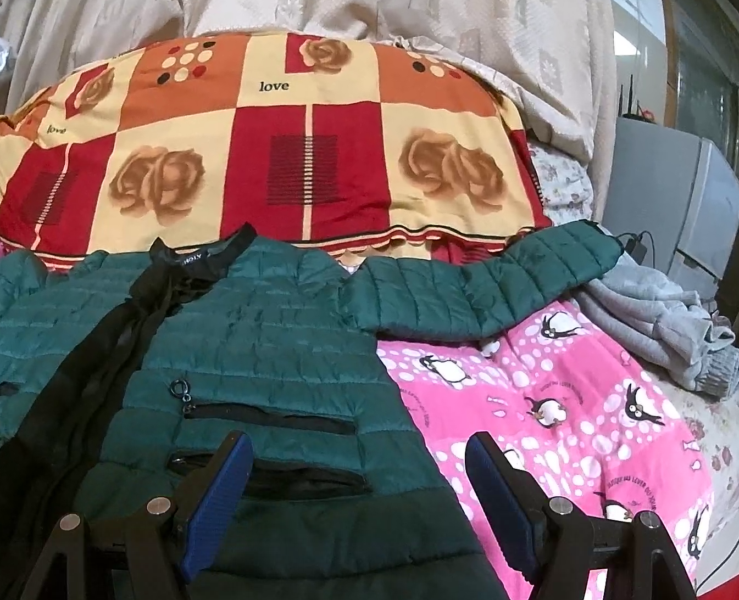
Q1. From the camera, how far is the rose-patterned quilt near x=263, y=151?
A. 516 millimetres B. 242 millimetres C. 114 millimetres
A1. A. 516 millimetres

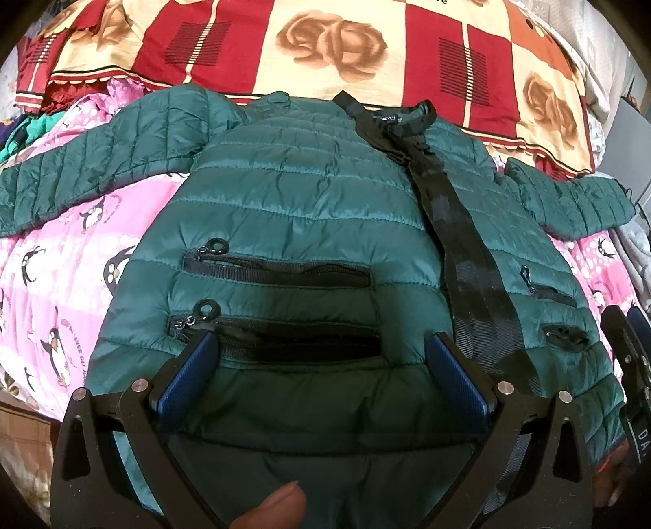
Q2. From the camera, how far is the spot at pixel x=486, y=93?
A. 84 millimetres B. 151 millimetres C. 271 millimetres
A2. C. 271 millimetres

